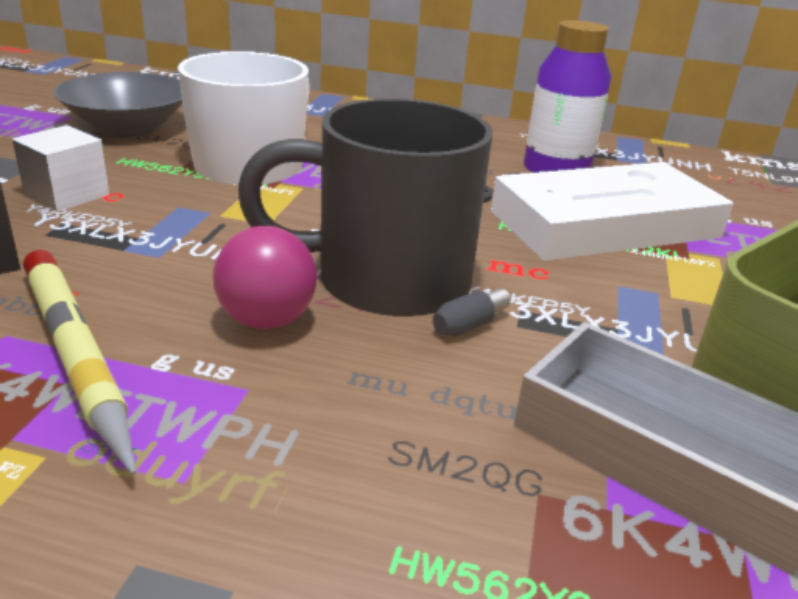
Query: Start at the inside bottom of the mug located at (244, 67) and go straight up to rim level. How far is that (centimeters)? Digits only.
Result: 5.5
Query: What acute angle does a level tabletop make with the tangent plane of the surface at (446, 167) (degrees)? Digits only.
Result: 90
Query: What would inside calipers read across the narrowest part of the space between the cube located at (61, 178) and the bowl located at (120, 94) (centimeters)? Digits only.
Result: 4.6
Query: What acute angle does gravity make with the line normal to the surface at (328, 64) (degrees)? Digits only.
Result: 90
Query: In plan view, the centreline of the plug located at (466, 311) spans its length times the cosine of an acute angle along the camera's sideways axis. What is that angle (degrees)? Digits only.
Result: 39
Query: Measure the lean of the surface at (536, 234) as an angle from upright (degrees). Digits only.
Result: 0
